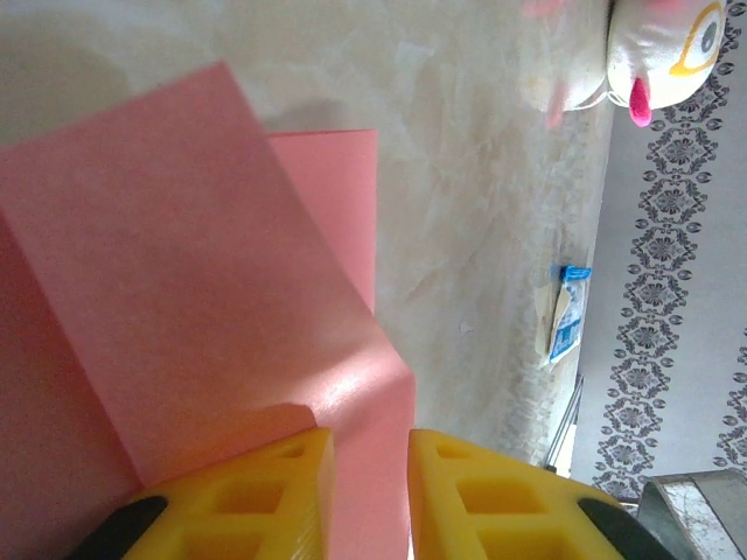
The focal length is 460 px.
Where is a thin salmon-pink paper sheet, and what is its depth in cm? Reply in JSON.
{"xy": [216, 326], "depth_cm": 7.1}
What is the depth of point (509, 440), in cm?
29.2
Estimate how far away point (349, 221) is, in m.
0.096
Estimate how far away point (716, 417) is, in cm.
58.2
